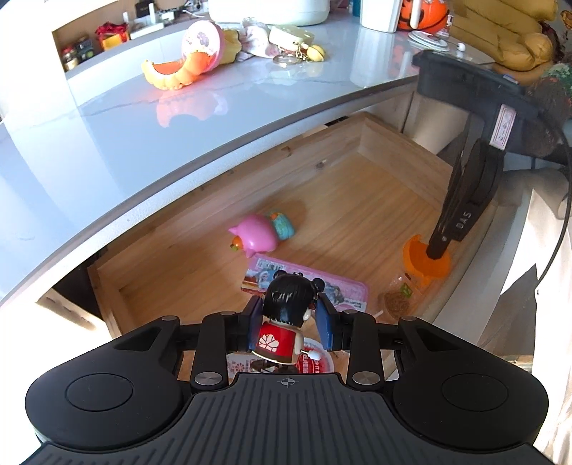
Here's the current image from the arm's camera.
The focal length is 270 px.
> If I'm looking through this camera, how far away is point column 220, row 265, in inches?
11.4 in.
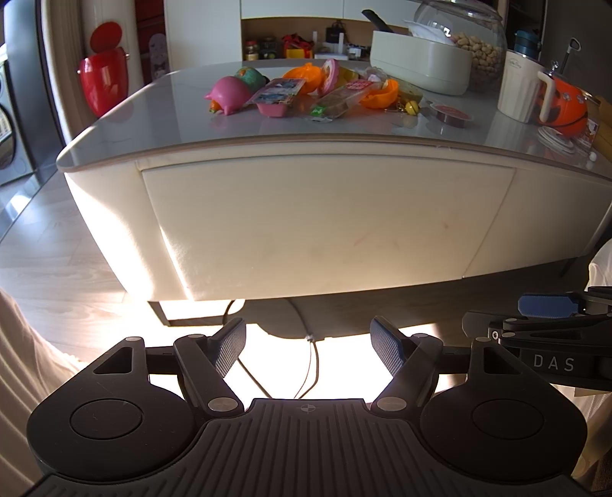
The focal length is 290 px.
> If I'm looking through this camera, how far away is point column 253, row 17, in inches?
45.9 in.
